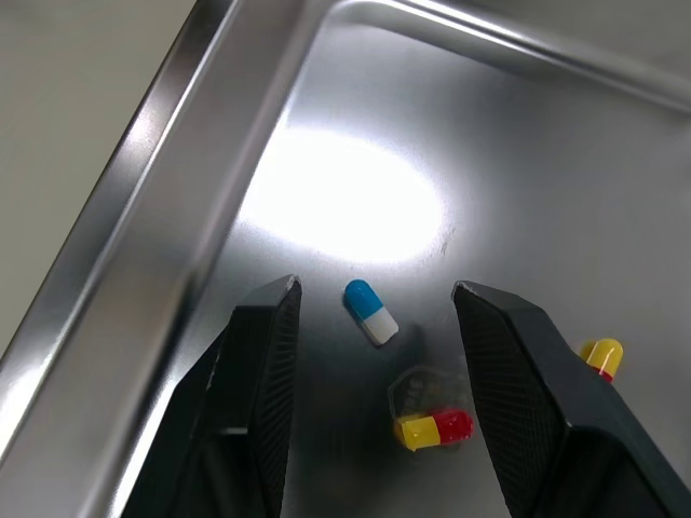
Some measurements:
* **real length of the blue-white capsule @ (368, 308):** 0.019 m.
